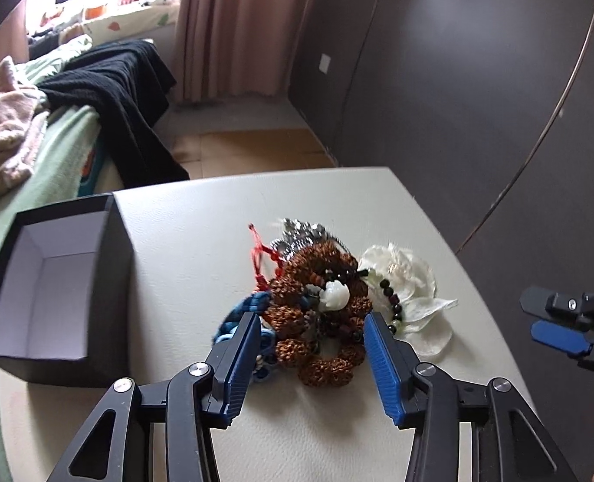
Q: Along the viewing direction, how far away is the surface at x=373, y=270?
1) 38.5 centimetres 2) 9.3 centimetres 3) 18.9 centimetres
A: 3)
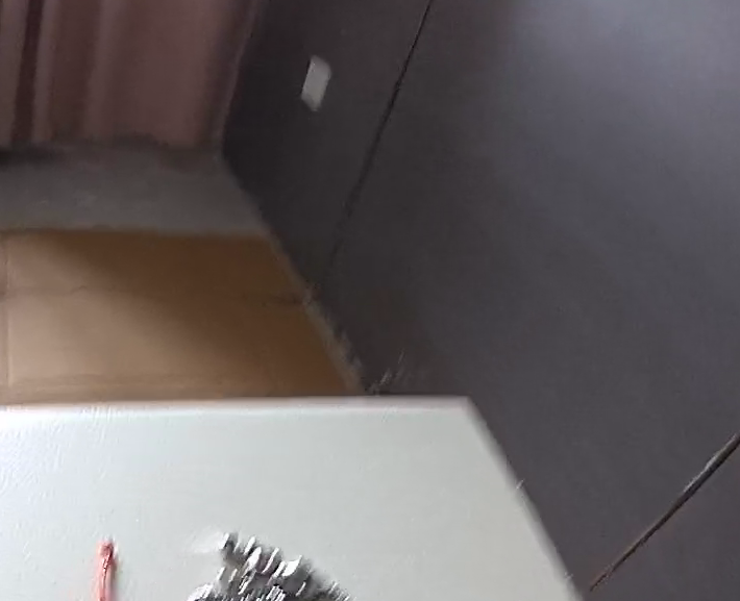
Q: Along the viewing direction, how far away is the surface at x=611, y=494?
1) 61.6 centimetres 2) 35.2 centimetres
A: 1)
